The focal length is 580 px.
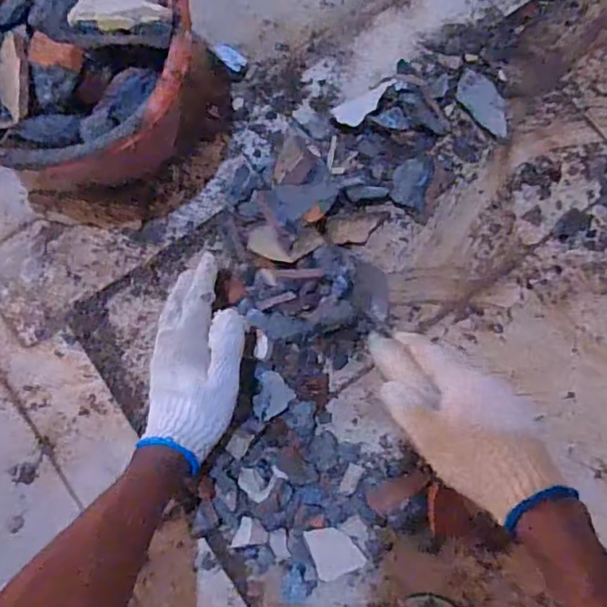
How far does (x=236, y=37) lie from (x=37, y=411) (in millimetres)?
452

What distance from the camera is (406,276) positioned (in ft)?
1.982

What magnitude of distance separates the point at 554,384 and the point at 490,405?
16.5cm

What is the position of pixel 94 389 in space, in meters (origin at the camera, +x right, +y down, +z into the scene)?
(-0.209, 0.086, 0.578)

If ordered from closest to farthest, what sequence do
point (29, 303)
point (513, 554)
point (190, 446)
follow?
point (190, 446) → point (513, 554) → point (29, 303)

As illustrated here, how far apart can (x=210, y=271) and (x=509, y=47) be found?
41.4cm

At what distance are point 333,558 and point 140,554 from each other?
0.629ft

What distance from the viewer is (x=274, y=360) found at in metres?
0.575

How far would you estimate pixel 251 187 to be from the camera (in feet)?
2.000

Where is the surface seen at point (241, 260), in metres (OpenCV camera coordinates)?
(-0.064, -0.044, 0.600)

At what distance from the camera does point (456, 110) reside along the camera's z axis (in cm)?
62.7

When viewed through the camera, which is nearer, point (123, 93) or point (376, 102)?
point (123, 93)

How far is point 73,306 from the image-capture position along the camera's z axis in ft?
1.958

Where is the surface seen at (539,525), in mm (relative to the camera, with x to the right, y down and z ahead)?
(165, 155, 403)

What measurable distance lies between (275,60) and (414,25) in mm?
159

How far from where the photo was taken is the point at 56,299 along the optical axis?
59.7 cm

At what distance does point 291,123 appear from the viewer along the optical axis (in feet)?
2.051

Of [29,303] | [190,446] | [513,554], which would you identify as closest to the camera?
[190,446]

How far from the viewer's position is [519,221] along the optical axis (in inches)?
23.98

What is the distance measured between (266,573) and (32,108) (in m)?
0.461

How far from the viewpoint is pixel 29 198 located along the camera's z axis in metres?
0.609

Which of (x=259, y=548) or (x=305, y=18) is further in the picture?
(x=305, y=18)

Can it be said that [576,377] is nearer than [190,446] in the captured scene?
No
